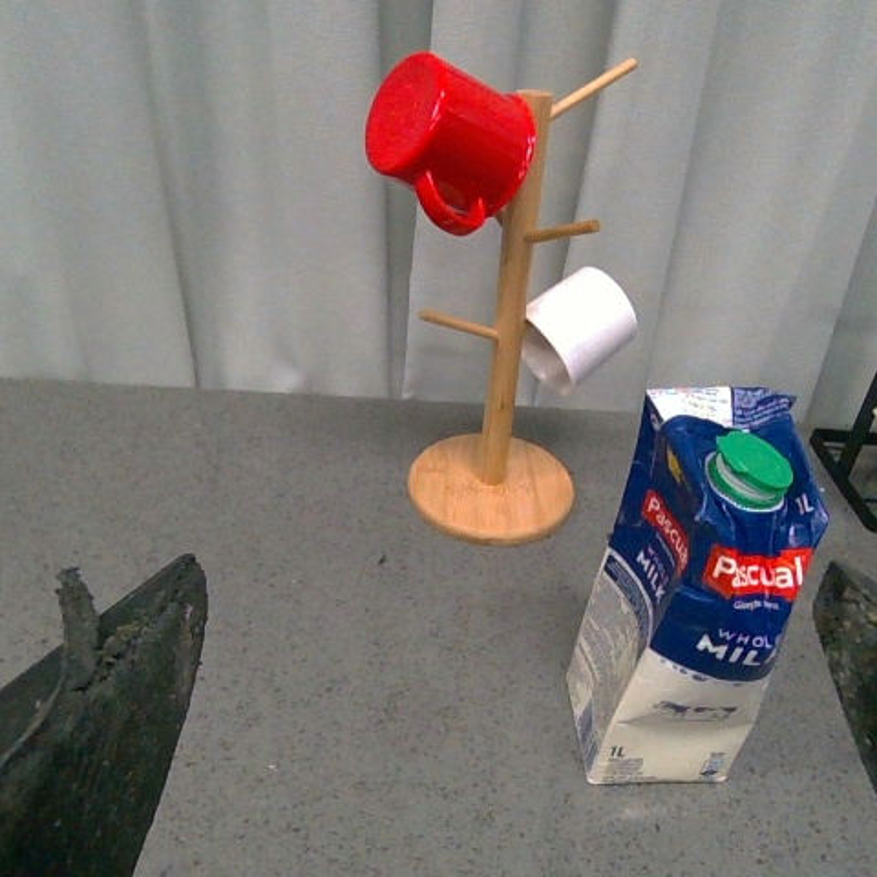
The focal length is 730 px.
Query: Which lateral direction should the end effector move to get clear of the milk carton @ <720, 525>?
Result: left
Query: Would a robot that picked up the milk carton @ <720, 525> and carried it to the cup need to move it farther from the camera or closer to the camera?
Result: farther
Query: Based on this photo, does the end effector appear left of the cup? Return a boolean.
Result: true
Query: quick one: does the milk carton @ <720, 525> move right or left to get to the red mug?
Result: left
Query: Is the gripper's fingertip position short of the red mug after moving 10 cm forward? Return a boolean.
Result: true
